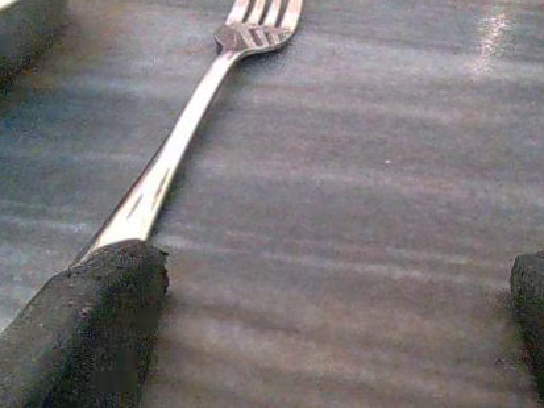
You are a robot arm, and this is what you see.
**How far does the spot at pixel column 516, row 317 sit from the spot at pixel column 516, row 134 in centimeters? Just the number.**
5.4

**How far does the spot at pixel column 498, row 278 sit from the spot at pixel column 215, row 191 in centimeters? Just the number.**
6.2

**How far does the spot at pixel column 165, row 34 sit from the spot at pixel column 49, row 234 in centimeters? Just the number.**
7.9

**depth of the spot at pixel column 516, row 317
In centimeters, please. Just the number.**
9.3

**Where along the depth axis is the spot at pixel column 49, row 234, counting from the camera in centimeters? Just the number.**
11.4

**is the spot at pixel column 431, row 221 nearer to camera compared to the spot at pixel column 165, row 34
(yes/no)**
Yes.

